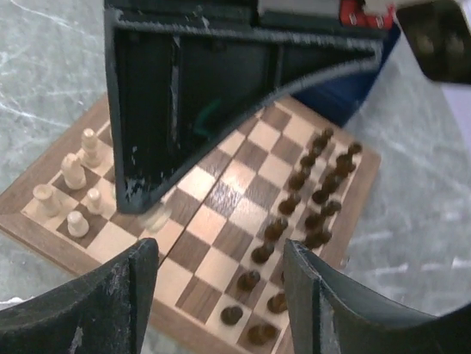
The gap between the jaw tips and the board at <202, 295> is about 178 mm.
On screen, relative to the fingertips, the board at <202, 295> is lower.
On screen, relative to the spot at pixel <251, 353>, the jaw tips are higher.
